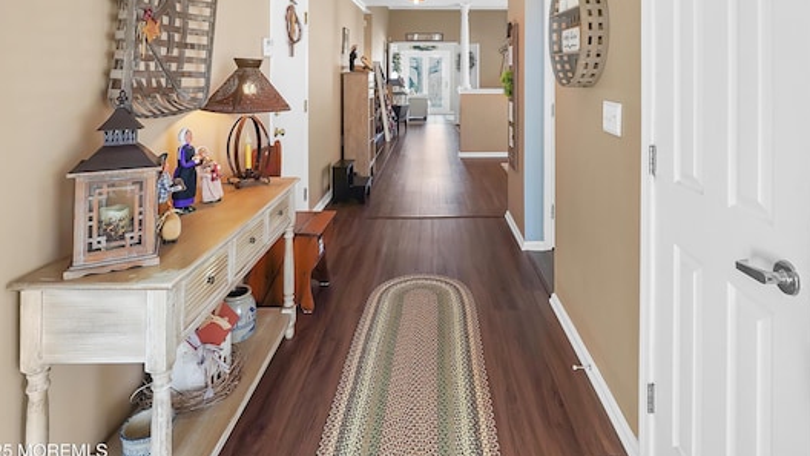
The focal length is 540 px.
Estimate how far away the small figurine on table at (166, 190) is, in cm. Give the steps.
Edge pixels: (166, 152), (166, 243)
Real size: about 30.7 cm
Apparent size = 243 - 152 = 91 px
Depth = focal length * real size / apparent size = 540 * 30.7 / 91 = 182.2 cm
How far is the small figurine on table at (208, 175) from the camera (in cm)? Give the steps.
Edge pixels: (205, 146), (206, 203)
Real size: about 24.3 cm
Apparent size = sqrt((206 - 205)^2 + (203 - 146)^2) = 57 px
Depth = focal length * real size / apparent size = 540 * 24.3 / 57 = 230.2 cm
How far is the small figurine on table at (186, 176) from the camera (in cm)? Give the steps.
Edge pixels: (190, 131), (181, 213)
Real size: about 32.8 cm
Apparent size = sqrt((190 - 181)^2 + (213 - 131)^2) = 82 px
Depth = focal length * real size / apparent size = 540 * 32.8 / 82 = 216.0 cm
